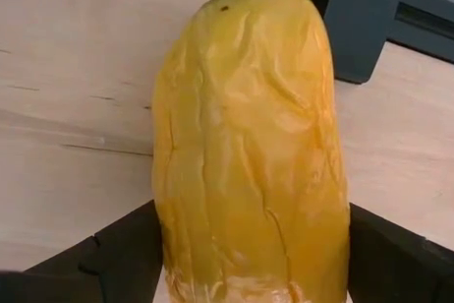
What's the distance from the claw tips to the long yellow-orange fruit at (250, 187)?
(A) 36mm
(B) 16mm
(A)
